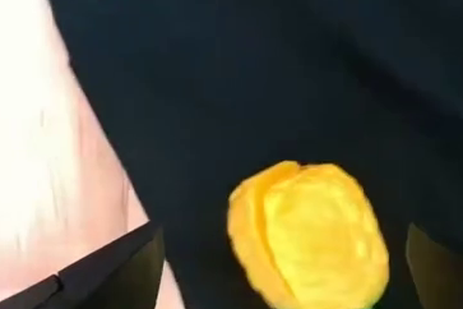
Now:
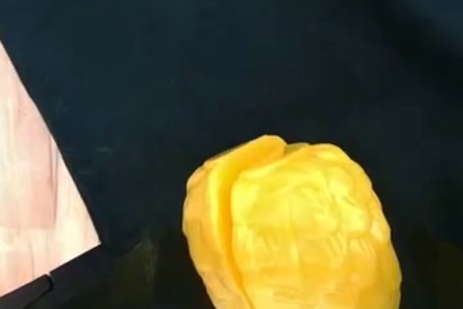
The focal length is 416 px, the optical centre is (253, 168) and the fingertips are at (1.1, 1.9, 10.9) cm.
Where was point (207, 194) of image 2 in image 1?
[246, 203]
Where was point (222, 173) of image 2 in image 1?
[256, 188]
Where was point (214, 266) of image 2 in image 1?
[252, 250]
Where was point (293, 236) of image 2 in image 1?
[309, 228]
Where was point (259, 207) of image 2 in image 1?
[283, 209]
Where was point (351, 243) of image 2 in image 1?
[350, 231]
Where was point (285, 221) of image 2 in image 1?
[302, 218]
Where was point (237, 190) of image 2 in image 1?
[268, 198]
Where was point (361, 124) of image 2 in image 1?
[355, 150]
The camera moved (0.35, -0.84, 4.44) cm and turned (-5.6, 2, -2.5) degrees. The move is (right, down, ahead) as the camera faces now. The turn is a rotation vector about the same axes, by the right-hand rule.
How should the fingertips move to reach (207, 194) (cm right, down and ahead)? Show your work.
In image 1: (246, 203)
Lens distortion: small
With the camera's turn undone = (246, 203) rotated by (5.6, -2, 2.5) degrees = (231, 162)
Parallax in y = 162 - 194 = -32 px
Pixels from centre = 162 - 168 = -6 px
Depth = (focal length × move down - pixels from centre × move ahead) / parallax = (416 × (-0.84) - (-6) × 4.44) / (-32) = (-349.44 - (-26.64)) / (-32) = -322.8 / (-32) = 10.1 cm
Right of the camera = (x - centre x) × depth / focal length = (207 - 253) × 10.1 / 416 = -1.1 cm
Down from the camera = (y - centre y) × depth / focal length = (194 - 168) × 10.1 / 416 = 0.6 cm
From the fingertips = (right, down, depth) - fingertips = (-1.1, 0.6, 10.1) - (1.1, 1.9, 10.9) = (-2.2, -1.3, -0.8) cm
If I closed now, would that point be between the fingertips? maybe
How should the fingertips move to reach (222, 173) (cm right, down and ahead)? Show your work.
In image 1: (256, 188)
Lens distortion: small
With the camera's turn undone = (256, 188) rotated by (5.6, -2, 2.5) degrees = (241, 147)
Parallax in y = 147 - 173 = -26 px
Pixels from centre = 147 - 168 = -21 px
Depth = (focal length × move down - pixels from centre × move ahead) / parallax = (416 × (-0.84) - (-21) × 4.44) / (-26) = (-349.44 - (-93.24)) / (-26) = -256.2 / (-26) = 9.9 cm
Right of the camera = (x - centre x) × depth / focal length = (222 - 253) × 9.9 / 416 = -0.7 cm
Down from the camera = (y - centre y) × depth / focal length = (173 - 168) × 9.9 / 416 = 0.1 cm
From the fingertips = (right, down, depth) - fingertips = (-0.7, 0.1, 9.9) - (1.1, 1.9, 10.9) = (-1.8, -1.8, -1.0) cm
If I closed now, would that point be between the fingertips? no
